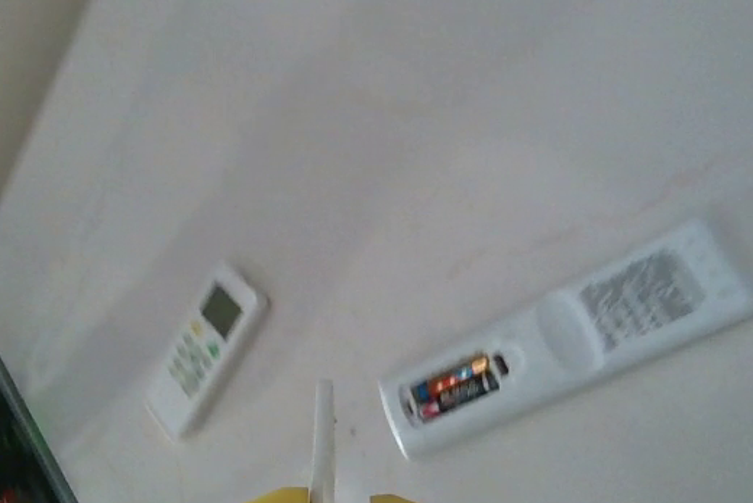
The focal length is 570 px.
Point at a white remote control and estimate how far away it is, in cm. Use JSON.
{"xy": [675, 290], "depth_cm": 24.8}
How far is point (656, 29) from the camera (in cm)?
28.2
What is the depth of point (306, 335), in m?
0.380
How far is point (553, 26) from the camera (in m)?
0.313
